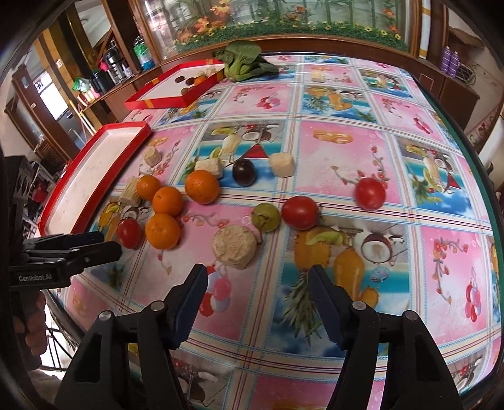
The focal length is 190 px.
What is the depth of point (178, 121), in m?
0.316
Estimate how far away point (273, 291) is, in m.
0.152
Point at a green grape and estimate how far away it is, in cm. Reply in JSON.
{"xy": [265, 215], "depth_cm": 16.1}
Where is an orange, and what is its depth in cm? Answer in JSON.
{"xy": [161, 228], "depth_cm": 16.8}
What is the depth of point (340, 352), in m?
0.113
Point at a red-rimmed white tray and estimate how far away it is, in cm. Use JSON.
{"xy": [93, 168], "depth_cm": 29.5}
